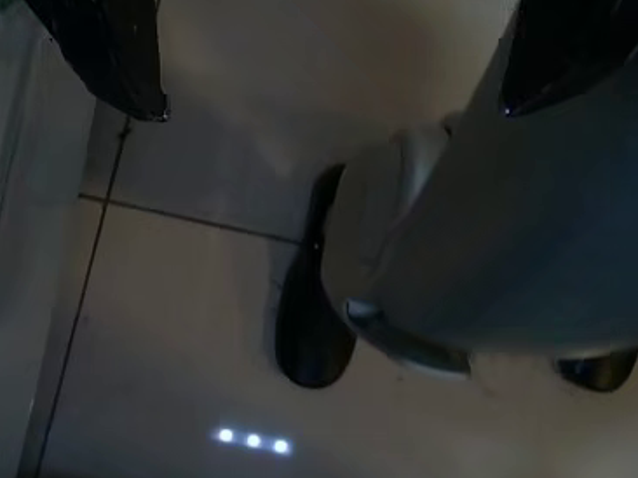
Input: What's the camera's distance to pixel (110, 13)?
(A) 3.3 in
(B) 6.8 in
Output: A
Input: Estimate the true distance between pixel (574, 367) and pixel (84, 215).
(A) 9.2 in
(B) 32.9 in
(C) 17.3 in
Output: C
Input: Tell me the distance from the camera to pixel (164, 185).
(A) 44.2 in
(B) 23.6 in
Output: B
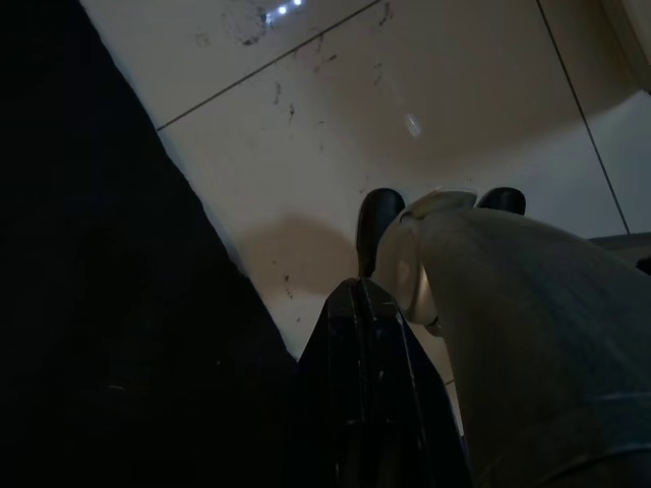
Input: What's the camera's distance to pixel (197, 223)?
(A) 14.1 in
(B) 8.8 in
(C) 22.6 in
(D) 36.1 in
Output: C
Input: Estimate the true distance between pixel (310, 170) and pixel (391, 328).
(A) 20.7 in
(B) 42.7 in
Output: A
Input: Tell me the distance from the camera to pixel (220, 234).
(A) 47.3 in
(B) 22.9 in
Output: B
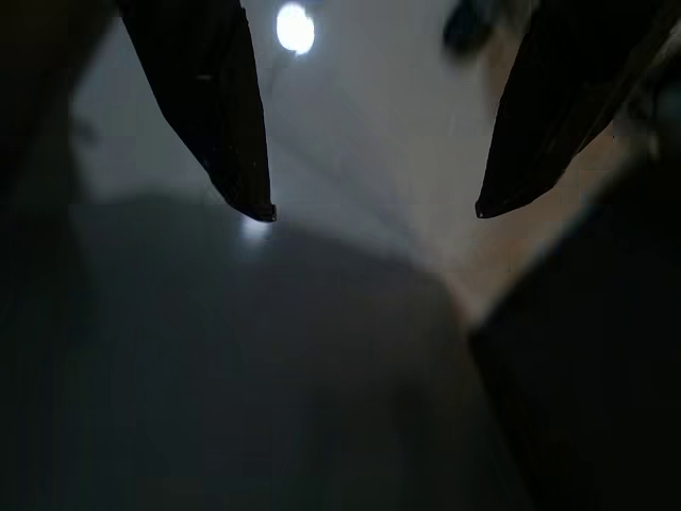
Input: What's the camera's distance to pixel (215, 27)?
(A) 2.6 in
(B) 1.5 in
Output: A
Input: Estimate the true distance between pixel (215, 27) and pixel (562, 152).
(A) 0.3 in
(B) 0.7 in
(C) 2.6 in
(D) 1.3 in
Output: C
Input: Tell me the distance from the camera to pixel (286, 81).
(A) 5.6 in
(B) 25.9 in
(C) 12.0 in
(D) 55.5 in
Output: B
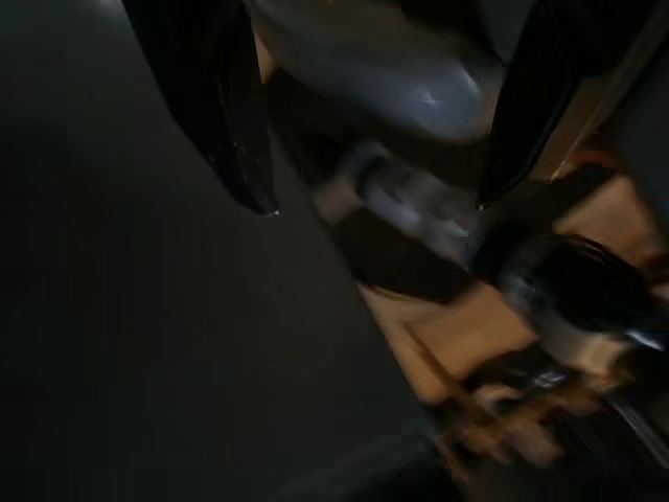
Input: What's the camera's distance to pixel (564, 94)?
(A) 4.6 in
(B) 12.3 in
(C) 2.8 in
(D) 7.5 in
Output: C
Input: Estimate the true distance between pixel (491, 151) and pixel (573, 82).
Output: 1.1 in
Input: Tell me the distance from the camera to pixel (491, 151).
(A) 3.8 in
(B) 7.0 in
(C) 12.9 in
(D) 23.9 in
Output: A
